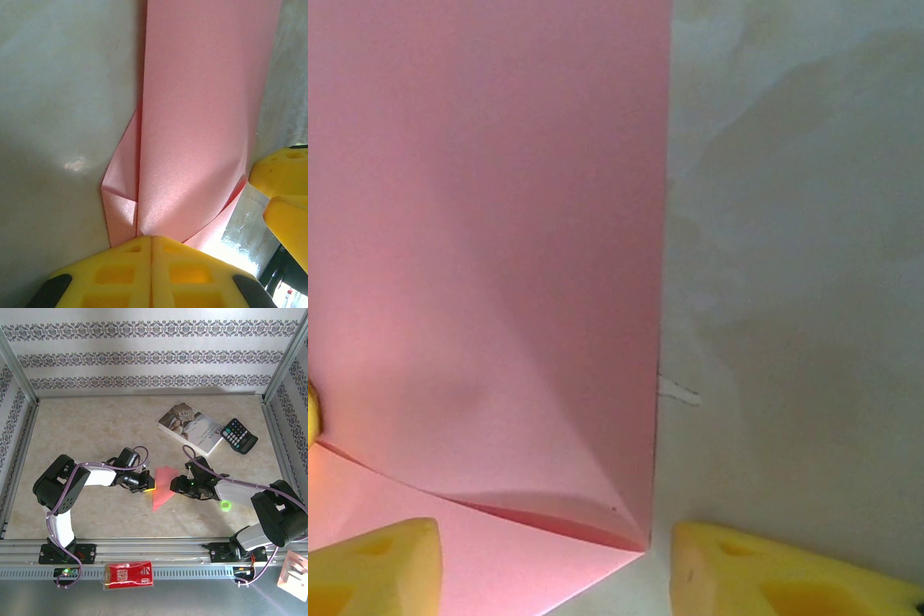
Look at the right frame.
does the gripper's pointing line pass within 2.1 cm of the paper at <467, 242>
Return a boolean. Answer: false
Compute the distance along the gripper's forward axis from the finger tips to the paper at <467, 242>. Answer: The paper at <467, 242>: 3.5 cm.
